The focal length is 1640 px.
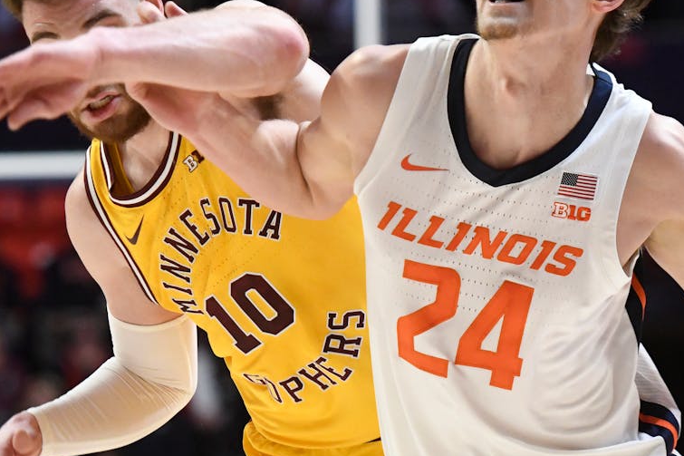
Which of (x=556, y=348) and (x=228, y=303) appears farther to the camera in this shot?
(x=228, y=303)

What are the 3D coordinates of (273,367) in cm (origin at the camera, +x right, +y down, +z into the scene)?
(-18, 36, 424)

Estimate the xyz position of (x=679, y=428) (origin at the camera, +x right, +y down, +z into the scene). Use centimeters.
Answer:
(81, 48, 389)

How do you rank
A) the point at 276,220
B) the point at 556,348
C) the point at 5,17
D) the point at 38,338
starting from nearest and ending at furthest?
the point at 556,348 → the point at 276,220 → the point at 5,17 → the point at 38,338

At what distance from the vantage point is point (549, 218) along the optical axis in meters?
3.56

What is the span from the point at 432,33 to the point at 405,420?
371 inches

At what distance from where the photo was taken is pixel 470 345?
11.7 ft

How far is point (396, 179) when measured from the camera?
12.0 ft

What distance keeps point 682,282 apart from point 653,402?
0.98ft

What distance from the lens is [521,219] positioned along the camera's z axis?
357 cm

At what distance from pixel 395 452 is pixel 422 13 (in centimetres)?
1023

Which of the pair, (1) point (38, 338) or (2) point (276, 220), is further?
(1) point (38, 338)

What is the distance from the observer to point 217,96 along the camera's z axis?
3.70m

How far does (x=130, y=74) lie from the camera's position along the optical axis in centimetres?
320

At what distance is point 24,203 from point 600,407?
11.4 metres

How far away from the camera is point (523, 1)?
3.55 m

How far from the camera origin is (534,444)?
362cm

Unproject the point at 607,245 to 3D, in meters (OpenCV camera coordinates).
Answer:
(0.58, 0.04, 3.53)

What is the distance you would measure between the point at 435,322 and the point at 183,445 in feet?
27.5

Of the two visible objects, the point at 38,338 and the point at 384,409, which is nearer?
the point at 384,409

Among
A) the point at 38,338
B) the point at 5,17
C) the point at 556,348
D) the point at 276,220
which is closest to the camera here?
the point at 556,348

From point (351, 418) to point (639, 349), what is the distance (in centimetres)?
85

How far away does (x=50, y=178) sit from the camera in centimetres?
831
